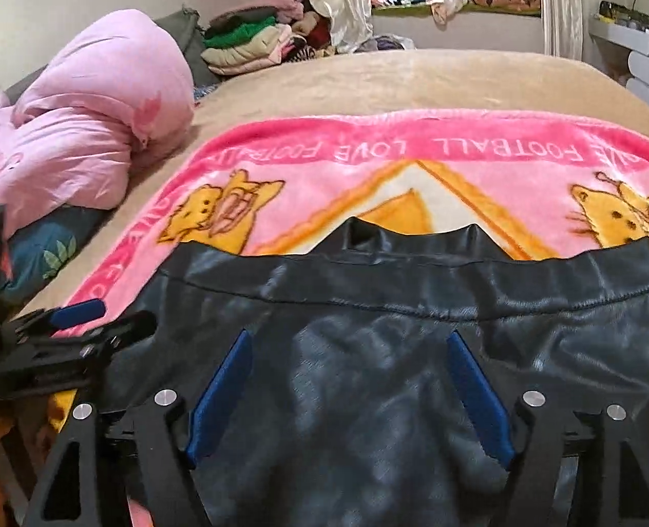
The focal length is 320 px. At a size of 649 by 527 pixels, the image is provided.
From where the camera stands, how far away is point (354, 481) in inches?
5.46

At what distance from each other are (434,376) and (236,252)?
10.46 inches

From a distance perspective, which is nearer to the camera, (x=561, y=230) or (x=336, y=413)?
(x=336, y=413)

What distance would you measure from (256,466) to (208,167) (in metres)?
0.552

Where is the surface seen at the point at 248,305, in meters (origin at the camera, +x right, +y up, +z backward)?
(-0.060, -0.033, -0.241)

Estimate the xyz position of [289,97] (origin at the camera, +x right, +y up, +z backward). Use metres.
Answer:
(-0.119, 0.520, -0.890)

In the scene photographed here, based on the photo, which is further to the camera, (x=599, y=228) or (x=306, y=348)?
(x=599, y=228)

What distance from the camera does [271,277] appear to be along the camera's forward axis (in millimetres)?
258

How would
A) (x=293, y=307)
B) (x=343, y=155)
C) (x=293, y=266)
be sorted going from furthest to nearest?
1. (x=343, y=155)
2. (x=293, y=266)
3. (x=293, y=307)

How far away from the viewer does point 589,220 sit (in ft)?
0.815

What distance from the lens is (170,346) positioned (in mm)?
229

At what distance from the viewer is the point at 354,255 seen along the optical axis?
26.8 cm

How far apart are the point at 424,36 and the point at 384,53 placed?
4.100ft

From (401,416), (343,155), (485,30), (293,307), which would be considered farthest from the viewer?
(485,30)

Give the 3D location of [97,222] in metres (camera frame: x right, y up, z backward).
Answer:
(-0.536, 0.088, -0.595)

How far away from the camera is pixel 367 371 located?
0.184 meters

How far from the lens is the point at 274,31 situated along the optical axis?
4.982ft

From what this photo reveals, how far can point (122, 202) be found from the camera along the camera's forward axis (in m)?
0.653

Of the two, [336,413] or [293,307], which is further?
[293,307]

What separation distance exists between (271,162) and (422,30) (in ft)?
7.856

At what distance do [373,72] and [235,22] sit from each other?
1179mm

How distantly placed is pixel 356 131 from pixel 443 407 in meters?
0.492

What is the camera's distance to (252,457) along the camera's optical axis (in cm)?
15.9
